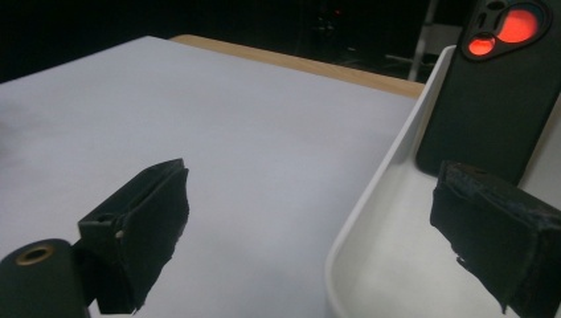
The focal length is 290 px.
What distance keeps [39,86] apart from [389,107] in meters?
0.509

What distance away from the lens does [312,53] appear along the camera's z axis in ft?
5.607

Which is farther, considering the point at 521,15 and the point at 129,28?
the point at 129,28

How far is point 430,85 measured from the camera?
206 mm

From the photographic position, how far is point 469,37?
24.3cm

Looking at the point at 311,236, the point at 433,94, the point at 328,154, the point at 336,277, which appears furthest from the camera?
the point at 328,154

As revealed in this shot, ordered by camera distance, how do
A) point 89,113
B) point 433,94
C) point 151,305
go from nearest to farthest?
point 151,305 → point 433,94 → point 89,113

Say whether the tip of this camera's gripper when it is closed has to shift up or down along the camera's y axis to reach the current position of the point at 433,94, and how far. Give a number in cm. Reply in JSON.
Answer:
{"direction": "up", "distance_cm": 6.5}

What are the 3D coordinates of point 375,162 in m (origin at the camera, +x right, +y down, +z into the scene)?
(0.095, 0.003, 0.285)

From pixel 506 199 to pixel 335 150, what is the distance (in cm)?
23.3

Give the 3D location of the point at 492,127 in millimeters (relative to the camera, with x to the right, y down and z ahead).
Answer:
(178, -26, 237)

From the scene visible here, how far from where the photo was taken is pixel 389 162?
5.68 inches

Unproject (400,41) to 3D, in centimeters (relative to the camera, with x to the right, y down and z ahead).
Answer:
(64.5, -62.5, 152.3)

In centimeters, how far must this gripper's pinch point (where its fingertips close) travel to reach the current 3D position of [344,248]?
3.2

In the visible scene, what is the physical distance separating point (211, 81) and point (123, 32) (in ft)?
3.255

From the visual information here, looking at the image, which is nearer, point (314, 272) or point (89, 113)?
point (314, 272)

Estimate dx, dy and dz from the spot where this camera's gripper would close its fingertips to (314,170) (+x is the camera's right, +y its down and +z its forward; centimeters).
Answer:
(2.5, 0.3, 16.6)

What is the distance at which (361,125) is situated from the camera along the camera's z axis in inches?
13.24

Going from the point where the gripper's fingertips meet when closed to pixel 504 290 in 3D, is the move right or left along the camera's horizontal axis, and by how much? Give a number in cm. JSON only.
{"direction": "right", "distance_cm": 4.5}

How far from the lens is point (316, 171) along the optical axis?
27.7 centimetres

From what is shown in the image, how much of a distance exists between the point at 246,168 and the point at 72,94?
312 mm

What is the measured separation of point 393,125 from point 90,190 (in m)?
0.324

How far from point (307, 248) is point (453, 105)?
0.177 m

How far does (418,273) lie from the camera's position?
7.66 inches

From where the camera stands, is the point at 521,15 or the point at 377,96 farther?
the point at 377,96

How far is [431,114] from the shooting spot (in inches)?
10.16

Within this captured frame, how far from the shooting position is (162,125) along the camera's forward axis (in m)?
0.345
